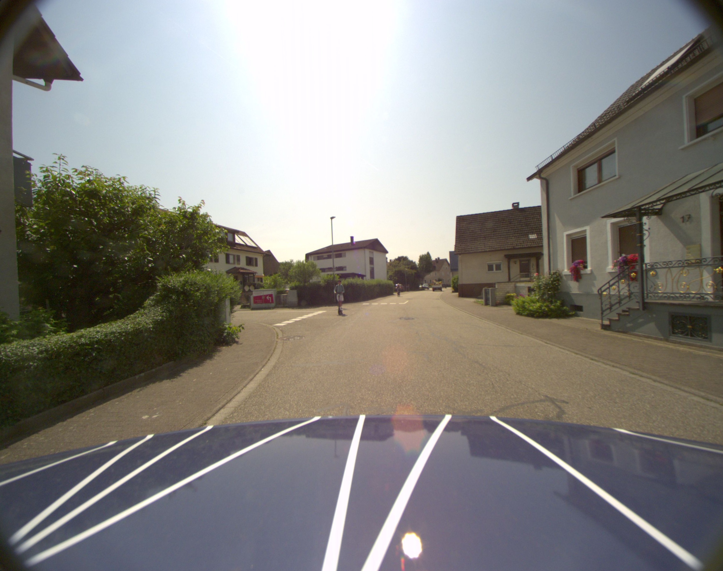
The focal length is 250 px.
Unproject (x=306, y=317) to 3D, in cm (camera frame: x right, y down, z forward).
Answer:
(-314, 161, 1407)

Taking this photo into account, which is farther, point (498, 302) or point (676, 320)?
point (498, 302)

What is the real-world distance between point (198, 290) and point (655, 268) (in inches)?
446

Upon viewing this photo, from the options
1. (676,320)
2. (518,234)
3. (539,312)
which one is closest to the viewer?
(676,320)

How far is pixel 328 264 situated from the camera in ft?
182

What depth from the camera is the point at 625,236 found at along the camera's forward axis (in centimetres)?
759

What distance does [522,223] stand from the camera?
83.0 feet

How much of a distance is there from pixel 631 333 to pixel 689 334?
45.8 inches

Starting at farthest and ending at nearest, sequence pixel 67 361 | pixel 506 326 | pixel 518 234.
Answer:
pixel 518 234 > pixel 506 326 > pixel 67 361

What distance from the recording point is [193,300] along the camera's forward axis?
17.3 ft

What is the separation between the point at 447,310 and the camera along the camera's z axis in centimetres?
1518

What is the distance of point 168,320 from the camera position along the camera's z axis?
4737 millimetres

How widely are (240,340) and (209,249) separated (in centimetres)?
311

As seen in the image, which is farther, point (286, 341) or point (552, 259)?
point (552, 259)

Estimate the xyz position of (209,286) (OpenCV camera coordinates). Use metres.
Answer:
(-3.65, -0.04, 6.03)

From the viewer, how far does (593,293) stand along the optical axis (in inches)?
336

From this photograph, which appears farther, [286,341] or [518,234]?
[518,234]

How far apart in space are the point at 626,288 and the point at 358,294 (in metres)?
19.1

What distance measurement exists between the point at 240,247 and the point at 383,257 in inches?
1267

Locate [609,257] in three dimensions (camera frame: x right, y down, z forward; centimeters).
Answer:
(766, -96, 787)

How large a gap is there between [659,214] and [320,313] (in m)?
14.4

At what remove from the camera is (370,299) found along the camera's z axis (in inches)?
1089

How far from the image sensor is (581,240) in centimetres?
919
